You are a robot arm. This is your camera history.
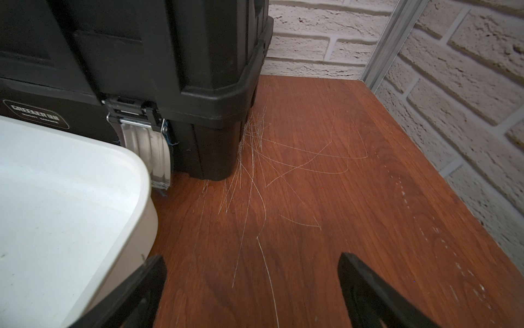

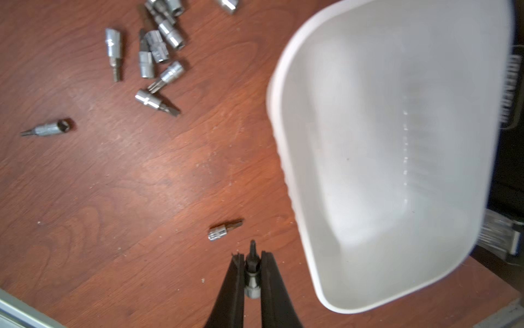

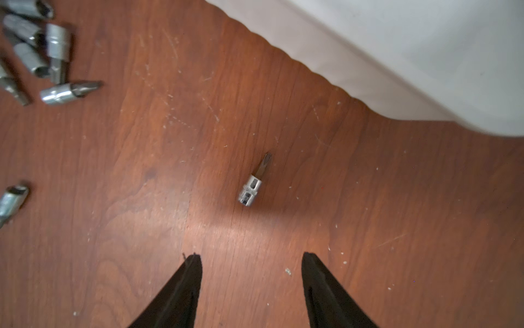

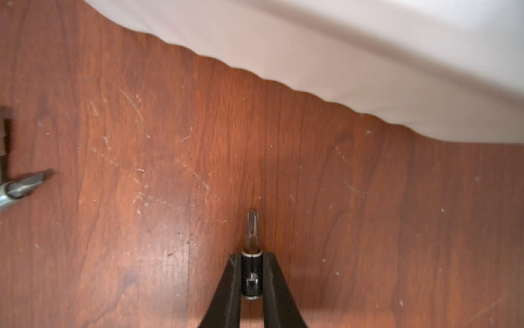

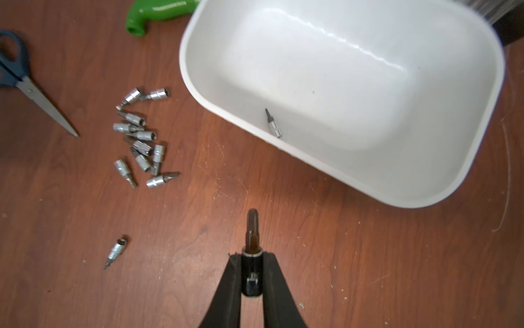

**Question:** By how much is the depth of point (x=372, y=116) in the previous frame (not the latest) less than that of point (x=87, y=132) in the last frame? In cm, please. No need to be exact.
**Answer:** 12 cm

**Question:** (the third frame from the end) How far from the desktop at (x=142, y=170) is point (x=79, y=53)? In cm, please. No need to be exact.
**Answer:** about 8 cm

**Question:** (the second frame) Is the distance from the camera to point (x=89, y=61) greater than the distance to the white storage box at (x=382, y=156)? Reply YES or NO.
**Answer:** NO

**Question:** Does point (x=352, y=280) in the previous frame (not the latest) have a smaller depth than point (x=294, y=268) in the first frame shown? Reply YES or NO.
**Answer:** YES

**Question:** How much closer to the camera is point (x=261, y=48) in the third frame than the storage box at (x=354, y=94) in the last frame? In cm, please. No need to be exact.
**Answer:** 8 cm

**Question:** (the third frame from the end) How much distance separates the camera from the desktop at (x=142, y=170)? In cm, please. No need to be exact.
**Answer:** about 13 cm

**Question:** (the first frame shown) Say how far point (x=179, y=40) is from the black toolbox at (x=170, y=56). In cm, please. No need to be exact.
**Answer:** about 1 cm

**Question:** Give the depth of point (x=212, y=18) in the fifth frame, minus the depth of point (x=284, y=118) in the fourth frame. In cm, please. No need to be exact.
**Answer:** 7 cm

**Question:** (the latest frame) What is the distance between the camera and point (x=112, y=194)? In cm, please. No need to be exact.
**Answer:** about 21 cm

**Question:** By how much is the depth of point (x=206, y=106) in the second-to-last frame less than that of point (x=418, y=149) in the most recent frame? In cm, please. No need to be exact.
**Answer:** 9 cm

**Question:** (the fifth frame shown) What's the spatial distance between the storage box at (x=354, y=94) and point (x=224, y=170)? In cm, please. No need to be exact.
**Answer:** about 17 cm

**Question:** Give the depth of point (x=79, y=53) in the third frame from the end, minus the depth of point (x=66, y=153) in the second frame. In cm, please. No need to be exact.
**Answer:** -4 cm

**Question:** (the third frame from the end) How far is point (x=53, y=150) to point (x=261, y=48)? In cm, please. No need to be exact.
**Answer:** about 16 cm

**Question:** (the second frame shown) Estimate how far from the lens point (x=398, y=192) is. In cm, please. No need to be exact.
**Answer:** about 22 cm

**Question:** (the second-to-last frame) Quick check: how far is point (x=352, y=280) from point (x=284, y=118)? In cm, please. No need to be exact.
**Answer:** about 9 cm

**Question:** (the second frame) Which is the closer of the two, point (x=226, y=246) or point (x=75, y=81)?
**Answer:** point (x=75, y=81)

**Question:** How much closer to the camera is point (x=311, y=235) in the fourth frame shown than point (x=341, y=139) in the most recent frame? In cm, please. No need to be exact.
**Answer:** 11 cm

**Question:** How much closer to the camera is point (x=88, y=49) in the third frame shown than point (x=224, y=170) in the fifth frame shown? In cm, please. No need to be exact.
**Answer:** 8 cm

